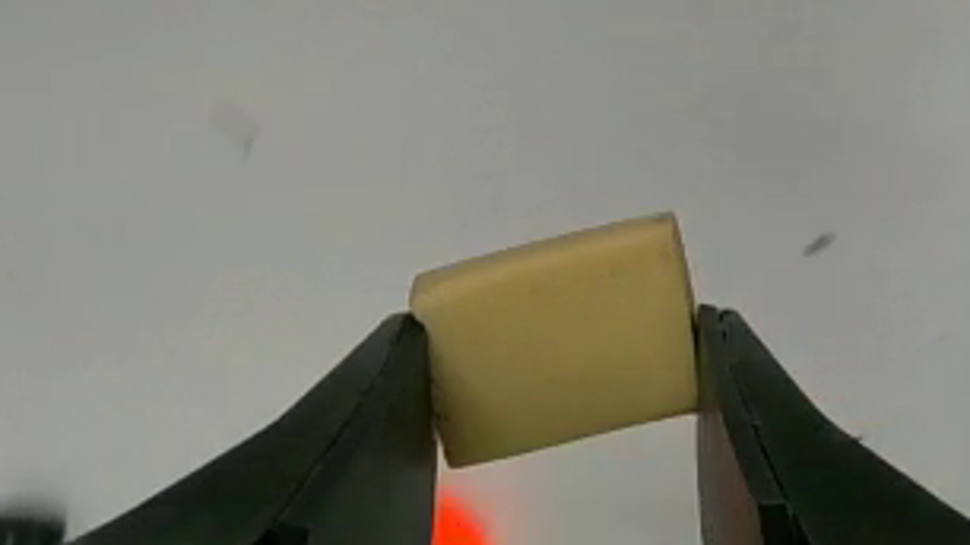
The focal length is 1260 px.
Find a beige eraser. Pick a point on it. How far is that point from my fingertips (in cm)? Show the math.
Where the fingertips would meet: pixel (570, 339), depth ≈ 14.9 cm
Beige eraser: pixel (562, 340), depth ≈ 14.7 cm
Forward = object depth − fingertip depth = 14.7 − 14.9 = -0.2 cm
Right of the fingertips ≈ -0.1 cm
Down from the fingertips ≈ 0.0 cm
Distance = √(forward² + right² + down²) = √((-0.2)² + (-0.1)² + 0.0²) = 0.2 cm
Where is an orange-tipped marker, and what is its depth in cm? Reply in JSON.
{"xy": [458, 533], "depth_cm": 33.2}
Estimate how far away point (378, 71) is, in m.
0.369
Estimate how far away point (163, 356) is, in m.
0.381
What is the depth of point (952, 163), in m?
0.304
